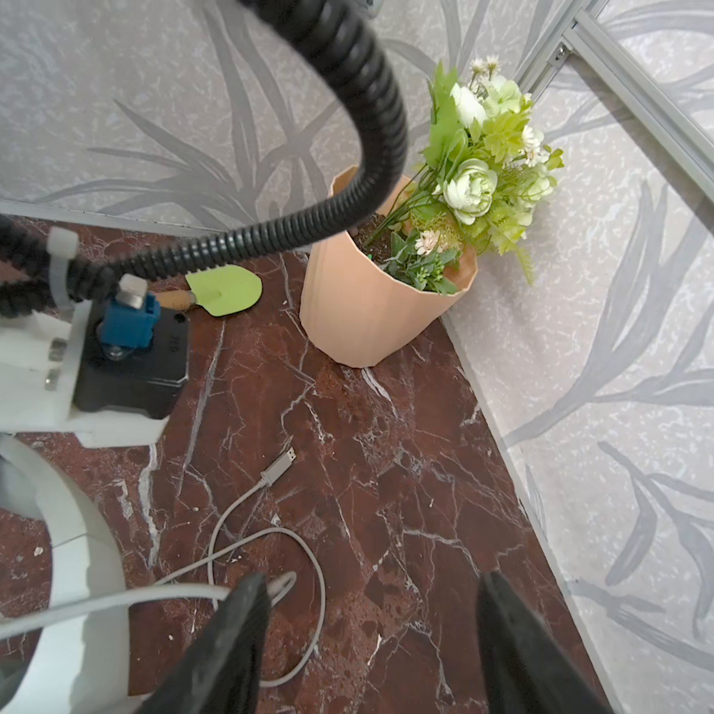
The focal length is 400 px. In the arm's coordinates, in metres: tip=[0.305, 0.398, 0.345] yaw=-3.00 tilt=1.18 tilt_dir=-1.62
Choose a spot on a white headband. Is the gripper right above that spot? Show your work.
White headband: at (83, 531)
Going straight down, the gripper lands at: (189, 670)
Gap right in the picture ≈ -0.069 m
Gap up in the picture ≈ 0.023 m
Picture right, in the arm's axes = (cos(yaw), sin(yaw)) = (cos(-3.00), sin(-3.00)) = (-0.990, -0.141)
Picture up, in the arm's axes = (-sin(yaw), cos(yaw)) = (0.141, -0.990)
Move = gap right · picture right + gap up · picture up = -0.069 · (-0.990, -0.141) + 0.023 · (0.141, -0.990) = (0.072, -0.013) m
New position = tip + move = (0.305, 0.398) + (0.072, -0.013) = (0.377, 0.385) m
Length of the move = √(0.072² + (-0.013)²) = 0.073 m
Lined up (within 0.02 m)? 0.073 ≥ 0.02, so no
